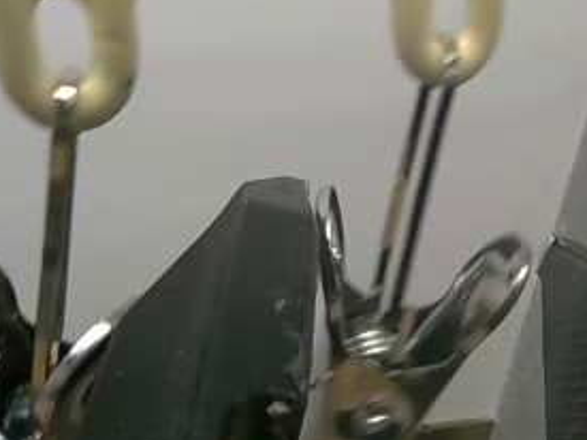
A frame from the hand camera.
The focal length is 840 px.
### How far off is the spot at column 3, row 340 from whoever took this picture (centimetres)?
11.8

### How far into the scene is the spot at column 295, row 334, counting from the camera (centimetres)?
7.2

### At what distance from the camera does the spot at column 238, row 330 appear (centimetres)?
7.1

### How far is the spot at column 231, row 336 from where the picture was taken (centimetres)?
7.0

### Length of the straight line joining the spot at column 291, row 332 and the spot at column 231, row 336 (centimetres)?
0.5

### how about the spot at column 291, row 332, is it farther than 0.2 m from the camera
No

